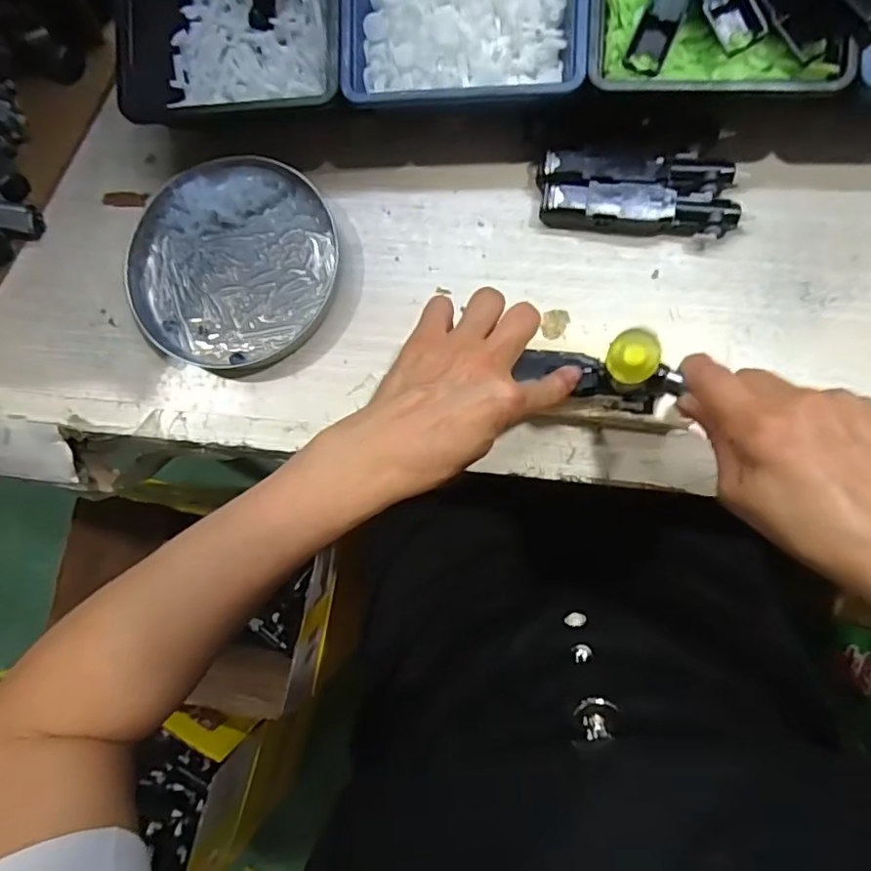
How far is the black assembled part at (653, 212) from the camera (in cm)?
35.7
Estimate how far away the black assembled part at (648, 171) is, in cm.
36.1
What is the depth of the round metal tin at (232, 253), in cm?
38.6
